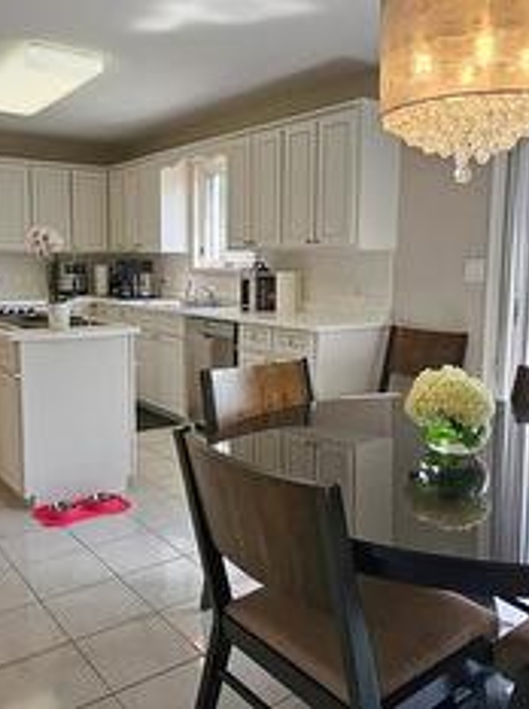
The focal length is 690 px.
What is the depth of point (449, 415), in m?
1.603
